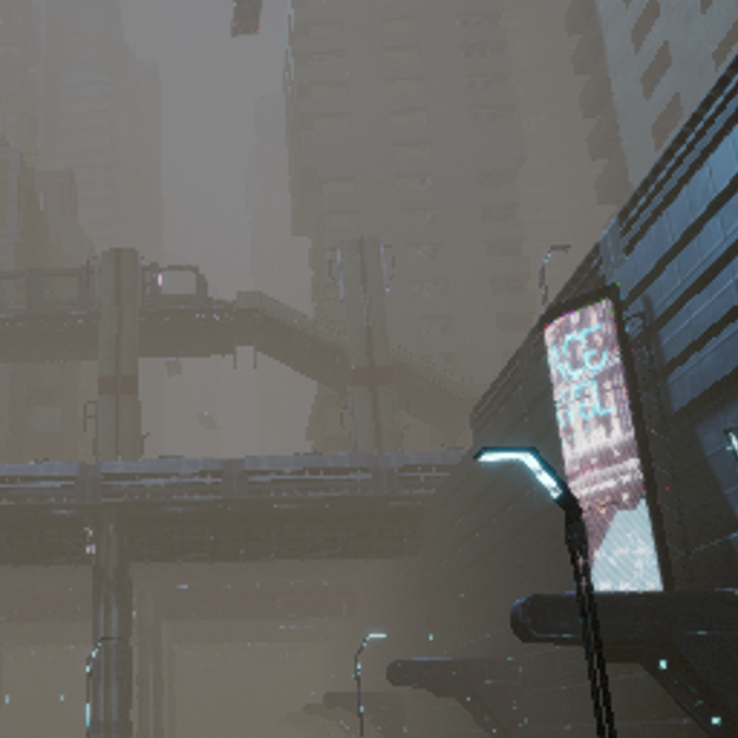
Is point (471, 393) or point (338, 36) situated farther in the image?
point (338, 36)

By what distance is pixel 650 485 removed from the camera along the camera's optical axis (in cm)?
1836

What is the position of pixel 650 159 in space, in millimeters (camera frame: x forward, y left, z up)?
(52485, -13497, 10371)

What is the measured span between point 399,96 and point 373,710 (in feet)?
167

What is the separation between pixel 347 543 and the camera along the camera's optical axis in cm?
3776

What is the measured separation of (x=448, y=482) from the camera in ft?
113

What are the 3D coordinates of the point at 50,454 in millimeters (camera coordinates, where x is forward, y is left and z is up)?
(67604, 24562, -6559)

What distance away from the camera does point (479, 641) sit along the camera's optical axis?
3078 centimetres

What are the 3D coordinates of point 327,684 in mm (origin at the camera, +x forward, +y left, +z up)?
(75704, 3682, -26180)

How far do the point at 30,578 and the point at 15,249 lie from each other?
2869 centimetres

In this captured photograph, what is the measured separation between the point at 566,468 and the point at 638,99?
116ft

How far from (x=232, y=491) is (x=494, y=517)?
11904 mm

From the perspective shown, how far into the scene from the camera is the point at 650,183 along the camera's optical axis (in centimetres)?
2040

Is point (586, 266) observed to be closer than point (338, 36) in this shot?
Yes

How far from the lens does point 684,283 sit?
18.0 m

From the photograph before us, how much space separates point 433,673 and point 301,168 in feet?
183

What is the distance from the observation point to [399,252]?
72.2 meters

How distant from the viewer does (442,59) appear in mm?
79457

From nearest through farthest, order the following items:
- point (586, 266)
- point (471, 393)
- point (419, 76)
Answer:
point (586, 266), point (471, 393), point (419, 76)

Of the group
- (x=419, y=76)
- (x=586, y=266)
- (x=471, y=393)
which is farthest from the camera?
(x=419, y=76)

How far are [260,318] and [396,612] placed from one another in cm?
1936

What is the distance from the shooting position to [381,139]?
7581cm
